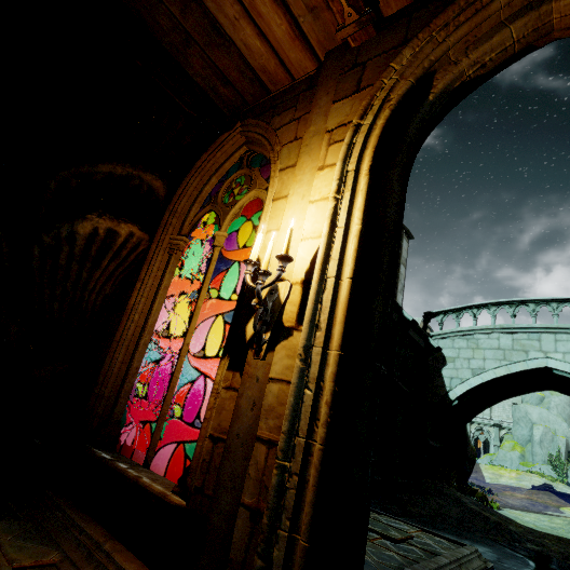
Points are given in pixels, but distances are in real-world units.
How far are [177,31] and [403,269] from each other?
16.7 metres

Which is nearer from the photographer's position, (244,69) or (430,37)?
(430,37)

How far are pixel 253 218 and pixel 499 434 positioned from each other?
49904 mm

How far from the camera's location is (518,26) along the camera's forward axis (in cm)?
271

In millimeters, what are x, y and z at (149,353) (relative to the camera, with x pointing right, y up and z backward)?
(-1716, -863, -4230)

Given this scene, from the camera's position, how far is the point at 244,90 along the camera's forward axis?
4513 mm

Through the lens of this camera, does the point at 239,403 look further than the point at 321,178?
No

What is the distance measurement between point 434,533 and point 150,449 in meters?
6.09

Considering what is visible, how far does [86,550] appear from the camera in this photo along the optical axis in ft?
8.53

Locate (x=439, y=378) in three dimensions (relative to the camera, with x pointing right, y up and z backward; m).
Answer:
(6.50, -3.98, -15.07)

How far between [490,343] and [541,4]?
1427cm

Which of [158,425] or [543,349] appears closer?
[158,425]

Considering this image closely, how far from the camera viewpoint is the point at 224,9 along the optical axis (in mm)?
3651

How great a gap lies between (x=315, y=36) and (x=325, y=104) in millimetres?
931

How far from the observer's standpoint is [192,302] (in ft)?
83.8

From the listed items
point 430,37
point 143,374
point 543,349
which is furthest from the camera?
point 543,349

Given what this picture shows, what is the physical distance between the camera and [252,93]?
4.54 meters

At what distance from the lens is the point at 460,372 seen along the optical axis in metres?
14.7

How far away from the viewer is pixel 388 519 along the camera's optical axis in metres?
6.85

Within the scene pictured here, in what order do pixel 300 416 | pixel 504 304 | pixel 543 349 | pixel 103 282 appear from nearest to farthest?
pixel 300 416 < pixel 103 282 < pixel 543 349 < pixel 504 304

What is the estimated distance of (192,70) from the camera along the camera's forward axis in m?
4.40

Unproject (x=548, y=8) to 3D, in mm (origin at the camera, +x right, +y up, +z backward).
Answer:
(1883, 1989, -2618)

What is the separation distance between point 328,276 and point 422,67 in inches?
74.9
